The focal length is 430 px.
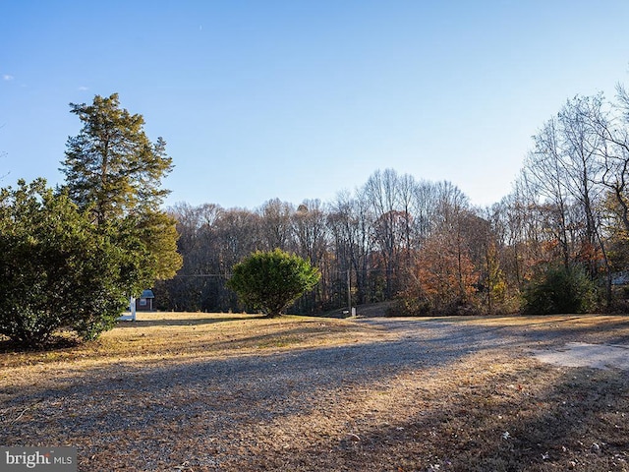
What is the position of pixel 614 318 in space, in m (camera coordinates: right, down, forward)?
(11.52, 3.15, 16.56)

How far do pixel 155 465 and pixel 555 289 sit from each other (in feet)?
68.5

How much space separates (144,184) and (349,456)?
20.7 meters

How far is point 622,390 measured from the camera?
5.74m

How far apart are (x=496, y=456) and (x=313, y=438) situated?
61.4 inches

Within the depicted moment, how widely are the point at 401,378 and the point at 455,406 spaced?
1398 millimetres

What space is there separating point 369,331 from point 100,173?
15.1 metres

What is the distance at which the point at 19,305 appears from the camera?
8.12 m

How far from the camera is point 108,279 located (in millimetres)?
9219

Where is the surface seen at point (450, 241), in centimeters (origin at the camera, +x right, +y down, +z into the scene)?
(960, 38, 3044)

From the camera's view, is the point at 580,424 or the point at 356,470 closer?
the point at 356,470

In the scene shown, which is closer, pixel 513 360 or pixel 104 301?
pixel 513 360

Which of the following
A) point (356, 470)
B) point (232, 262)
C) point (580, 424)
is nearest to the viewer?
point (356, 470)

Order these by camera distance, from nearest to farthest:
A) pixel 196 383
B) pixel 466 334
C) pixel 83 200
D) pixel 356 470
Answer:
pixel 356 470 → pixel 196 383 → pixel 466 334 → pixel 83 200

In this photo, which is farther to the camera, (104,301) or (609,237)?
(609,237)

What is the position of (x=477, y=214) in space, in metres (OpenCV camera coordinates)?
(15.99, -2.08, 42.44)

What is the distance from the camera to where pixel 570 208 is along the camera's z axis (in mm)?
29844

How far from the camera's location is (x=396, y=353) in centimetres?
859

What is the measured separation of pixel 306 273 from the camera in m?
20.9

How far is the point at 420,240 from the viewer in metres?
41.8

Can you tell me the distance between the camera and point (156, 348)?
9.59 metres

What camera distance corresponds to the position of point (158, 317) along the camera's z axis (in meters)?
23.0

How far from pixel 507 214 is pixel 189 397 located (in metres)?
36.8
